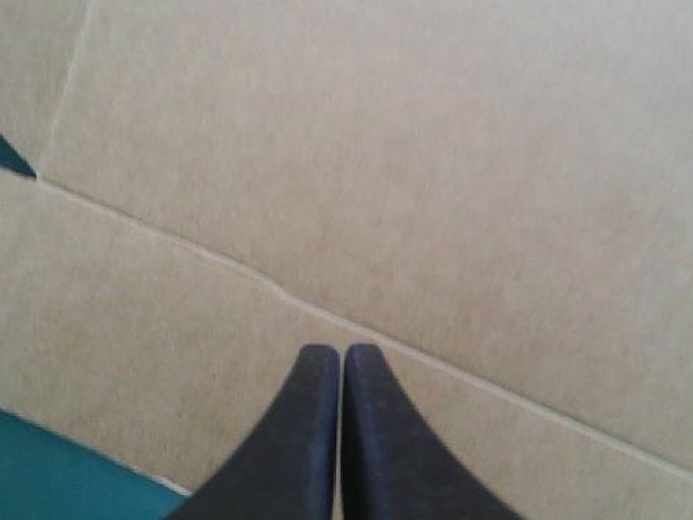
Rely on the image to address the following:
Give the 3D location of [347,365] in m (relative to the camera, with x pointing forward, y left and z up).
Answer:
(0.111, 0.000, -0.017)

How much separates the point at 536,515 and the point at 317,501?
0.19 meters

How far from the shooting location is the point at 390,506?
0.07 metres

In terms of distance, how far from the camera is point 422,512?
73 millimetres

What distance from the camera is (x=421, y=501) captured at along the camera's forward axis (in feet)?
0.25

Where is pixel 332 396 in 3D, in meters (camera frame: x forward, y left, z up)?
(0.101, 0.002, -0.020)

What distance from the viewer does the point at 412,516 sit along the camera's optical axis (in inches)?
2.84

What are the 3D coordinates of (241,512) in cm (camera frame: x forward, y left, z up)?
(7.2, 1.1, -2.6)

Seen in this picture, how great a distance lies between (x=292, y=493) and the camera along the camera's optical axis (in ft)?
0.25

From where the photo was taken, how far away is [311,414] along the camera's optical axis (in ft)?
0.31

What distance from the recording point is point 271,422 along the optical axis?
92 mm

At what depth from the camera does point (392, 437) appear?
89 mm

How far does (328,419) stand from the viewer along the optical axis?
0.311 feet
